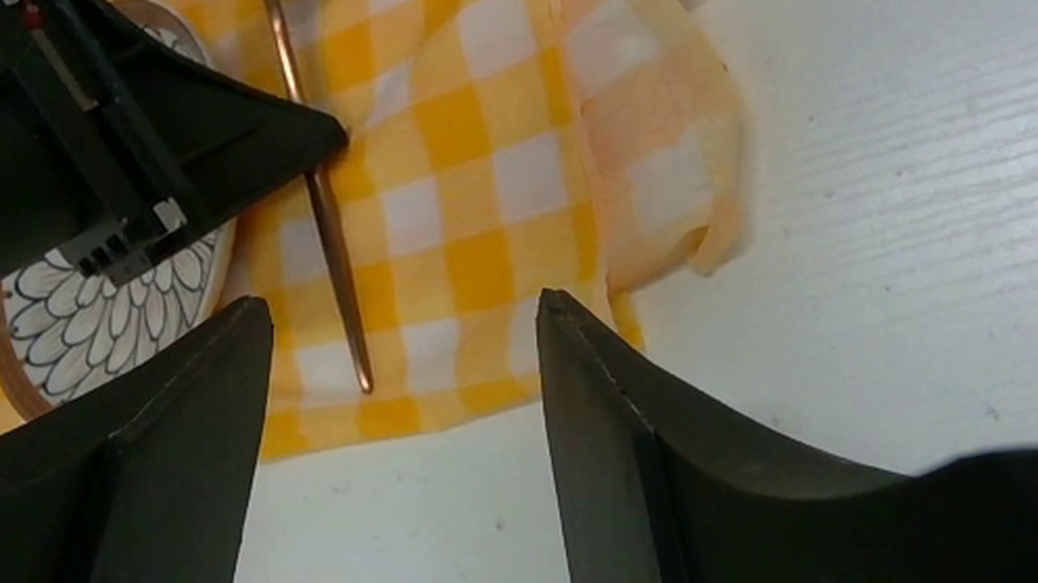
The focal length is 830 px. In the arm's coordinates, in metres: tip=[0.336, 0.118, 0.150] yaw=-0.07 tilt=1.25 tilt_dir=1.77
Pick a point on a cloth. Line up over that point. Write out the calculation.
Cloth: pixel (537, 105)
Going straight down, the gripper lands at: (677, 359)
Gap right in the picture ≈ -0.029 m
Gap up in the picture ≈ 0.080 m
Picture right, in the arm's axes = (cos(yaw), sin(yaw)) = (cos(-0.07), sin(-0.07)) = (0.998, -0.070)
Picture up, in the arm's axes = (-sin(yaw), cos(yaw)) = (0.070, 0.998)
Move = gap right × picture right + gap up × picture up = -0.029 × (0.998, -0.070) + 0.080 × (0.070, 0.998) = (-0.023, 0.082) m
Target = tip + move = (0.336, 0.118) + (-0.023, 0.082) = (0.313, 0.200) m
Distance to move = √((-0.023)² + 0.082²) = 0.085 m
Already lined up (within 0.02 m)? 0.085 ≥ 0.02, so no
